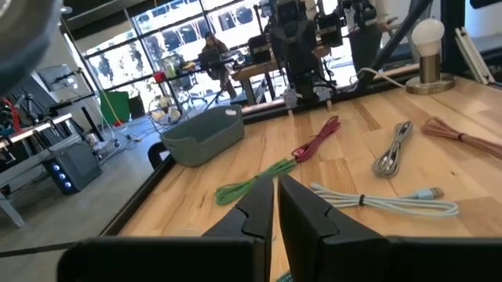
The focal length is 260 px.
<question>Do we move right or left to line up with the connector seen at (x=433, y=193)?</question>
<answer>right</answer>
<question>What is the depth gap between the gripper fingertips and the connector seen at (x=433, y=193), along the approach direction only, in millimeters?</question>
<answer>172</answer>
